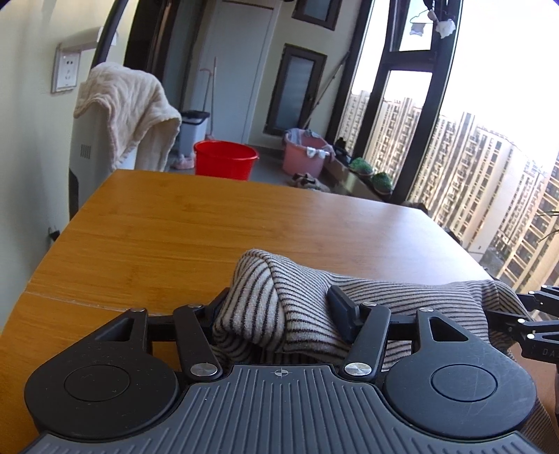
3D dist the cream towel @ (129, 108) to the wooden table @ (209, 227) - 25.6 cm.
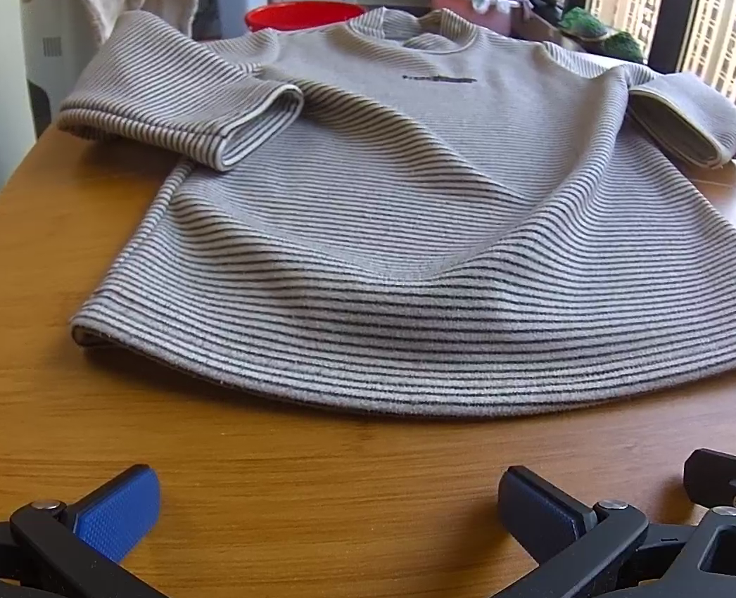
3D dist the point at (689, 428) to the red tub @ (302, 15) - 151.3 cm.
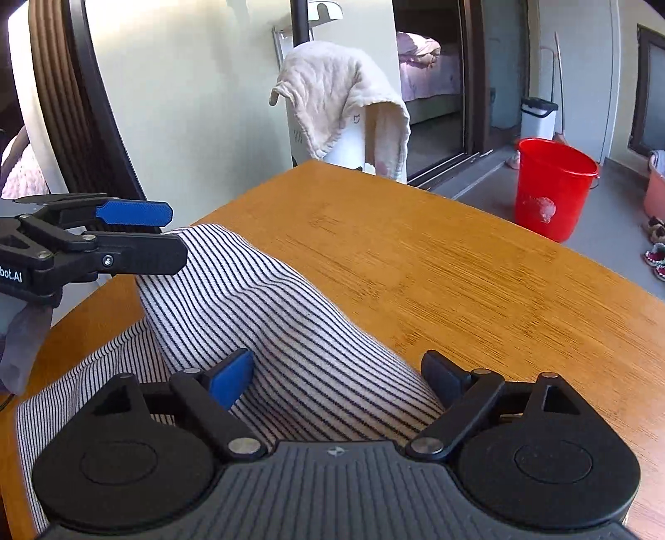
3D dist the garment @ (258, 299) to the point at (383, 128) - 41.8 cm.
